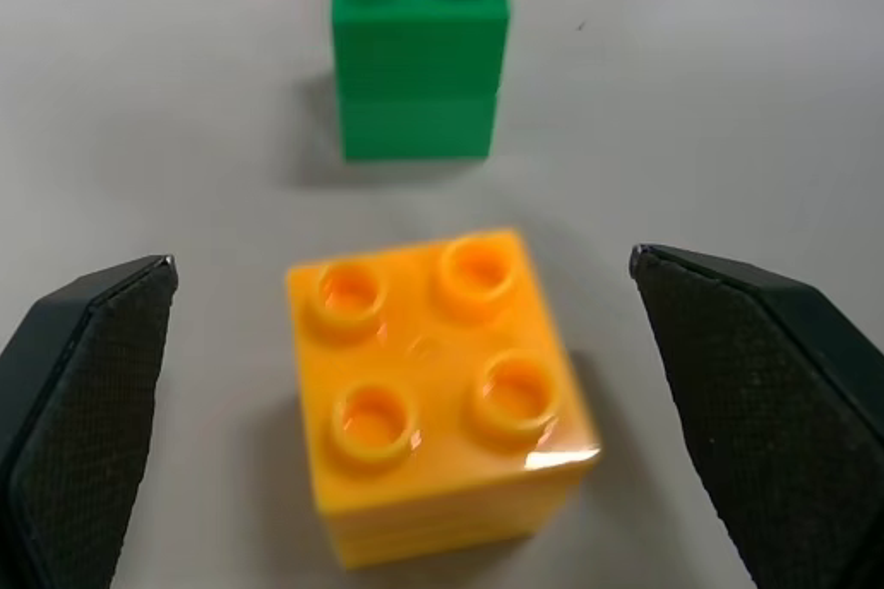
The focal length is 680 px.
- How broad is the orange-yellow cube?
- About 3.3cm.
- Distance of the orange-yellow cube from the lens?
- About 8.0cm.
